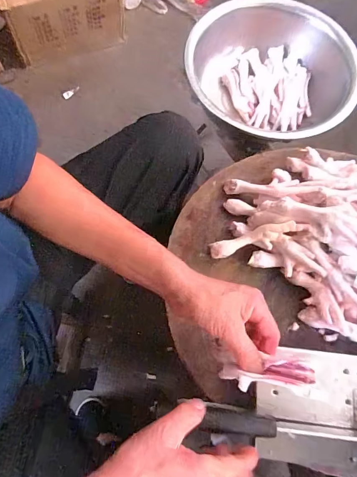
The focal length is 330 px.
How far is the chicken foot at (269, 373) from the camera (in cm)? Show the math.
Opposite edges: (221, 378), (312, 369)
Physical span: about 9.4 cm
Span in pixels = sqrt((312 - 221)^2 + (378 - 369)^2) = 91 px
Distance = focal length * physical span / span in pixels = 330 * 9.4 / 91 = 34.1 cm
